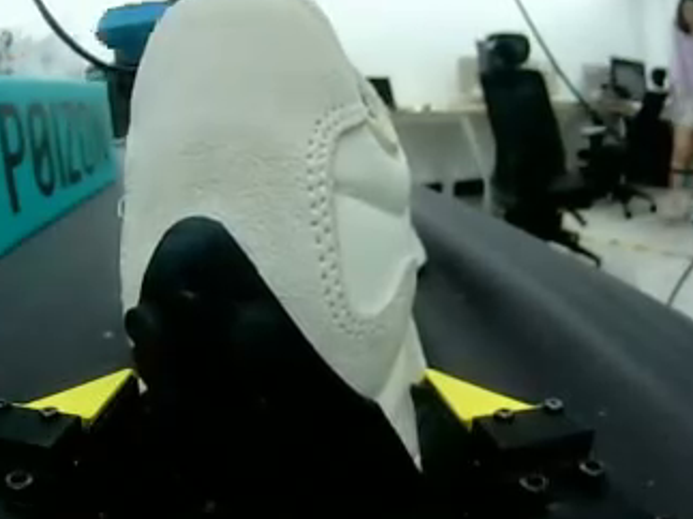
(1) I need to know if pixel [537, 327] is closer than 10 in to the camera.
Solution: Yes.
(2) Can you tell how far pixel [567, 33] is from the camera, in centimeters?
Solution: 339.9
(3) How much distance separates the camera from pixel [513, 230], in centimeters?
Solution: 31.4
